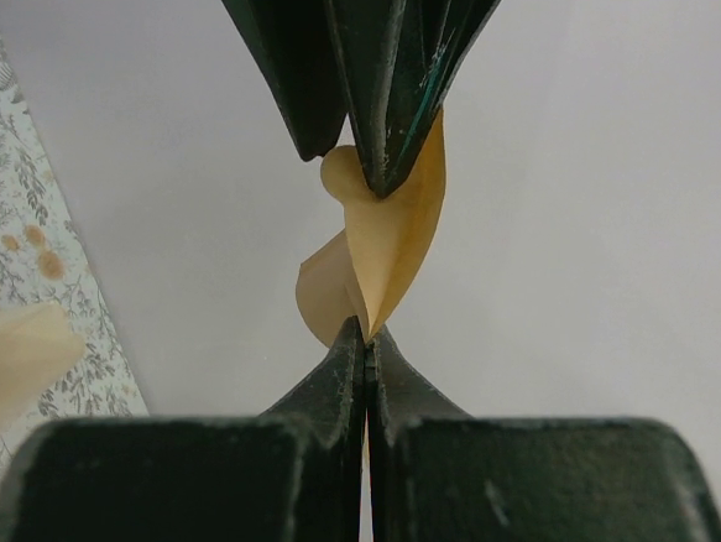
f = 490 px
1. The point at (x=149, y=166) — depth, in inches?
26.1 inches
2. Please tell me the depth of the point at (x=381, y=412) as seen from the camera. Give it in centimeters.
8.0 centimeters
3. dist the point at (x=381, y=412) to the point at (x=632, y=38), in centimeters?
64.3 centimeters
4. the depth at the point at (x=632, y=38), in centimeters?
55.6 centimeters
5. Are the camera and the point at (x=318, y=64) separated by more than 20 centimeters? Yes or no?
no
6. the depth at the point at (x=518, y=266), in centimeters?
61.0 centimeters
